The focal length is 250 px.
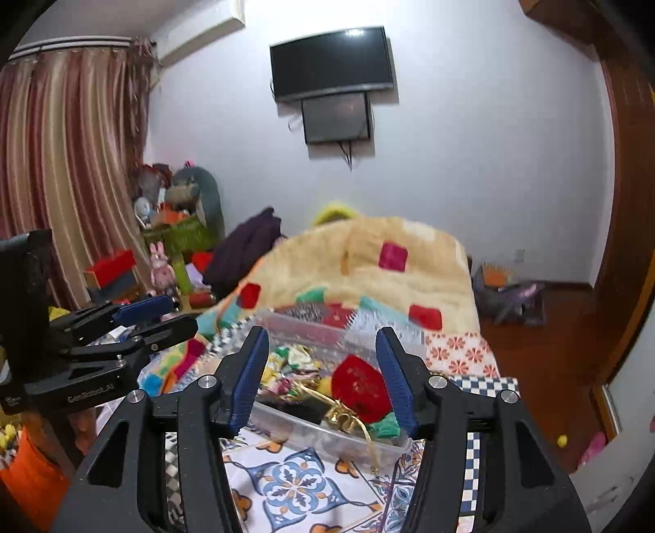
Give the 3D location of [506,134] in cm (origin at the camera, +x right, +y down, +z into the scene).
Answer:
(112.9, -83.1, 105.3)

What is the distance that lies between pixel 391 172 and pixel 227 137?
3.876 ft

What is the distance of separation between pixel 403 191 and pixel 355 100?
62.3cm

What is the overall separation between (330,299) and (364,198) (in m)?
1.07

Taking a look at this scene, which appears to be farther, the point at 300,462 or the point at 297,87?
the point at 297,87

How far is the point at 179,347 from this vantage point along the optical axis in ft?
2.15

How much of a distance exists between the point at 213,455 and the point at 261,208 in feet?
6.03

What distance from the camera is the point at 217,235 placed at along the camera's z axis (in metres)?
1.88

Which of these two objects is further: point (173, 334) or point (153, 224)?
point (153, 224)

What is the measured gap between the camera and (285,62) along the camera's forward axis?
1160mm

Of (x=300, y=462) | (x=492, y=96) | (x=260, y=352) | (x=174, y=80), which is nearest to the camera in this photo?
(x=260, y=352)

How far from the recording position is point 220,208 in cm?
179.7

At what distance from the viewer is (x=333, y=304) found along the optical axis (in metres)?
0.63

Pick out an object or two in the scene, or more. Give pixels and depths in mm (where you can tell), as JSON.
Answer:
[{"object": "floral cloth", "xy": [295, 361], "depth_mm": 285}, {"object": "folded cream blanket", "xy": [368, 267], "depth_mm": 763}, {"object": "patterned bedspread", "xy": [286, 488], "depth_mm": 205}, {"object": "clear plastic bin", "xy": [327, 436]}]

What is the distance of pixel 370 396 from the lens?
22.7 cm

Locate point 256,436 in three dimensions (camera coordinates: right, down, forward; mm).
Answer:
(-83, 213, 270)

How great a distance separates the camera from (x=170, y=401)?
67 mm

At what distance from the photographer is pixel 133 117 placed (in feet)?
4.61
